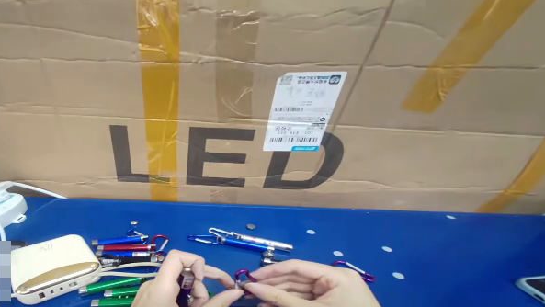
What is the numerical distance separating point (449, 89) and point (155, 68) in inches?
13.44

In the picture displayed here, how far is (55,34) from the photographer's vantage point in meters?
0.299

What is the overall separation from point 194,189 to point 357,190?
0.253m

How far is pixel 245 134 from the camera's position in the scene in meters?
0.419

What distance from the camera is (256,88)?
0.387m

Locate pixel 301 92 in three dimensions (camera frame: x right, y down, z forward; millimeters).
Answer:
(29, -93, 402)

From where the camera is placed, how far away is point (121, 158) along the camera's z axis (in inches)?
15.71

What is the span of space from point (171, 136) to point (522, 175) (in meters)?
0.518

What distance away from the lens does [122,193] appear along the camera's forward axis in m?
0.426

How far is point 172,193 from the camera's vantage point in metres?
0.444

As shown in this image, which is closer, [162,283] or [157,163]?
[162,283]

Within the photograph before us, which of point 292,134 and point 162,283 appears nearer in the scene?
point 162,283

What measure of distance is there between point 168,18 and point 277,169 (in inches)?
11.16

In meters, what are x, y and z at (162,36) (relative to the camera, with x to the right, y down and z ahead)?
(-0.120, -0.167, 0.331)

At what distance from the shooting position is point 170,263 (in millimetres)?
196

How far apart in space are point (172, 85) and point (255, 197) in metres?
0.257

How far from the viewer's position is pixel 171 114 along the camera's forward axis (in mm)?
384

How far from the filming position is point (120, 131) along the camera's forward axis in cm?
37.9

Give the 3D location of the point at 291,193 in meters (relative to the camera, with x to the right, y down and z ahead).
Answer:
(0.030, 0.085, 0.492)

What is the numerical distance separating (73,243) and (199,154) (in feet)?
0.765
